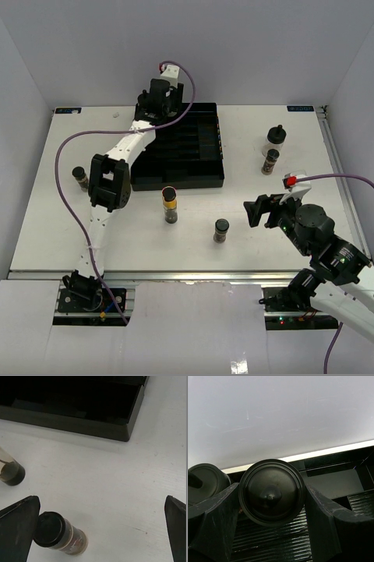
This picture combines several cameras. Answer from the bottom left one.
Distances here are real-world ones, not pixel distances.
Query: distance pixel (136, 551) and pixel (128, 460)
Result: I get 148 mm.
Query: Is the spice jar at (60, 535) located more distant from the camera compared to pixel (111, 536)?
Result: Nope
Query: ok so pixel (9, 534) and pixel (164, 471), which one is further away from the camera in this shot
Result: I think pixel (164, 471).
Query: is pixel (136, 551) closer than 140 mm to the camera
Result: Nope
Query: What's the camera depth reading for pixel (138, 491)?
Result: I'd estimate 370 mm.
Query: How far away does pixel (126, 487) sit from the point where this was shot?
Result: About 377 mm.
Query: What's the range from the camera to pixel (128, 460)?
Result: Approximately 397 mm.
